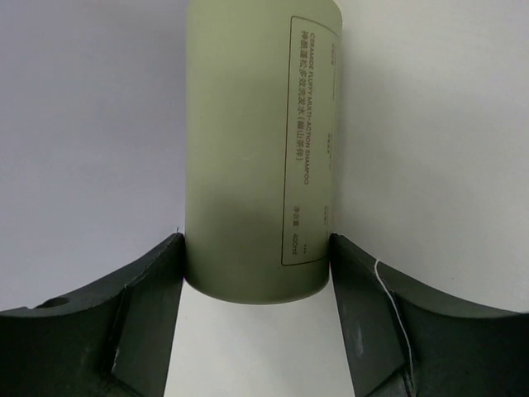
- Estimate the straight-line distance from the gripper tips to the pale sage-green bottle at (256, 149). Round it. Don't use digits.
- five centimetres
